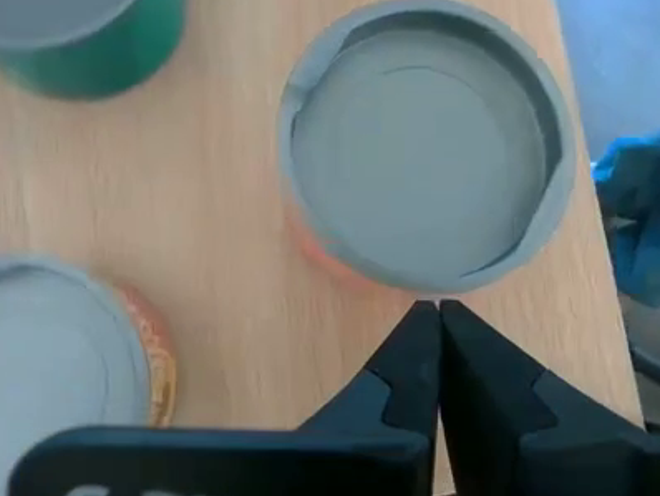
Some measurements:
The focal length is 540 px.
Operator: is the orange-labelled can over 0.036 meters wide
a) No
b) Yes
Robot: b
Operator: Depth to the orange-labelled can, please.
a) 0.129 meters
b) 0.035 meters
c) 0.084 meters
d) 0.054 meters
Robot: a
